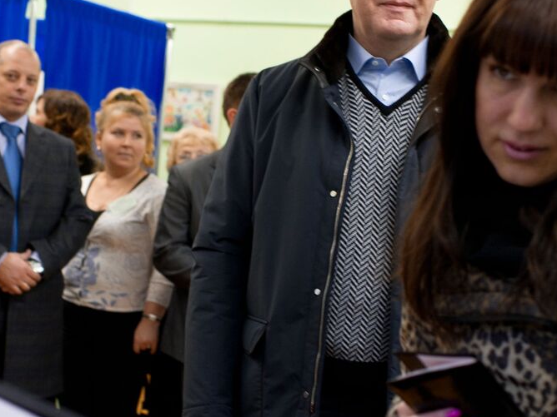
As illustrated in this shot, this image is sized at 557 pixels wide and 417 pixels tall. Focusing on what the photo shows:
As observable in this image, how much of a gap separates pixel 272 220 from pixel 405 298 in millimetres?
617

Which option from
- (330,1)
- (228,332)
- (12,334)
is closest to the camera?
(228,332)

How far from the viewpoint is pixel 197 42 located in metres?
10.8

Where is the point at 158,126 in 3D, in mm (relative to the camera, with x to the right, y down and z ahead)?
(-1138, -778, 9270)

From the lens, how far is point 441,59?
5.35 feet

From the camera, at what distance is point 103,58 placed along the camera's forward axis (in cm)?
840

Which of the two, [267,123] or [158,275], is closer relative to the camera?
[267,123]

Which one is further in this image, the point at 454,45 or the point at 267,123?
the point at 267,123

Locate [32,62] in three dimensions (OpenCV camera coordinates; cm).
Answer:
(-103, -61, 412)

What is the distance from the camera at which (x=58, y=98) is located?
4.83m

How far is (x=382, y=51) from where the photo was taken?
226 cm

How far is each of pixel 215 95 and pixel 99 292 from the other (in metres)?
6.93

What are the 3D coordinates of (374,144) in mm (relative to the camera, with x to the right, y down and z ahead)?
(209, -139, 2123)

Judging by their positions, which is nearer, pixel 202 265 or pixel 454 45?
pixel 454 45

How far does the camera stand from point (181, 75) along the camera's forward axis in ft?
36.1

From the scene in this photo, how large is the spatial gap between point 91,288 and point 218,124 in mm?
6895

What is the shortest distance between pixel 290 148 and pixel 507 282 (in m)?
0.82

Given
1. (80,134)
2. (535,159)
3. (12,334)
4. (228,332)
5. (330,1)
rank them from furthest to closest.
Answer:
(330,1) > (80,134) > (12,334) > (228,332) > (535,159)

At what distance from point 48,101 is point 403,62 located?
2.96 meters

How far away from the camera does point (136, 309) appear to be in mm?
4044

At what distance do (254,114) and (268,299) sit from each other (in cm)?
45

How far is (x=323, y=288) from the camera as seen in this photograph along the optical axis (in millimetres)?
2052

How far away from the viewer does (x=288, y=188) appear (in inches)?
84.7
